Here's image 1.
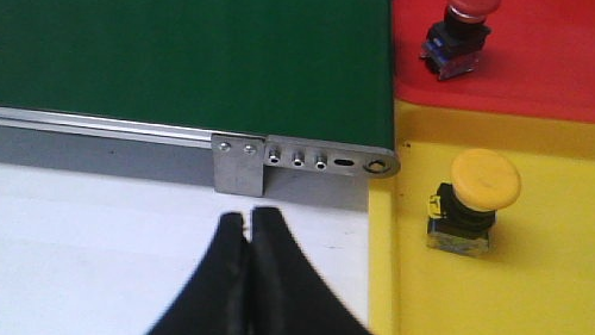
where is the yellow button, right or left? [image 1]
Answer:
Right.
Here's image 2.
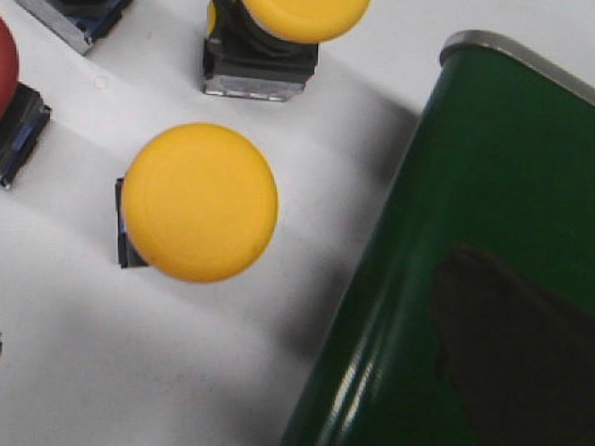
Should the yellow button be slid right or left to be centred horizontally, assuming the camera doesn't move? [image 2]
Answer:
Right.
